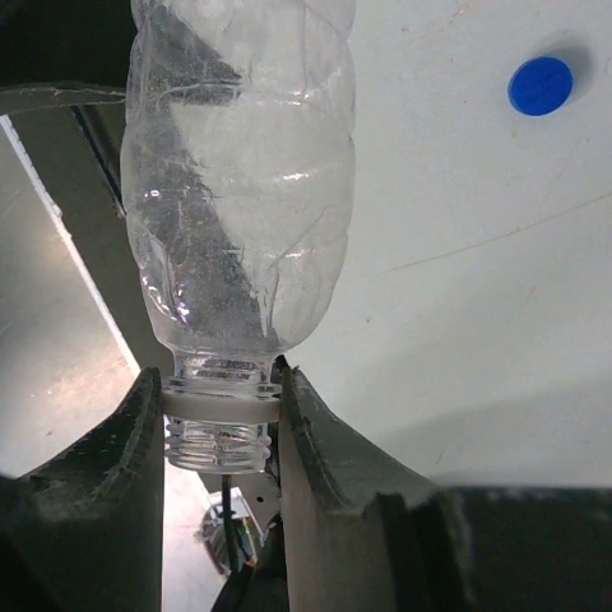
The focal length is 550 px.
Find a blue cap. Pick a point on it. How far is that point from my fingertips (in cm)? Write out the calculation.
Where the fingertips would meet: at (226, 373), depth ≈ 14.9 cm
Blue cap: at (539, 86), depth ≈ 29.4 cm
Forward = object depth - fingertip depth = 29.4 - 14.9 = 14.5 cm
Right of the fingertips ≈ 16.9 cm
Down from the fingertips ≈ -13.7 cm
Total distance = √(forward² + right² + down²) = √(14.5² + 16.9² + (-13.7)²) = 26.1 cm
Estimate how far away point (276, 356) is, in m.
0.13
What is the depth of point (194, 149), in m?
0.13
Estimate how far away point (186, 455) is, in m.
0.13
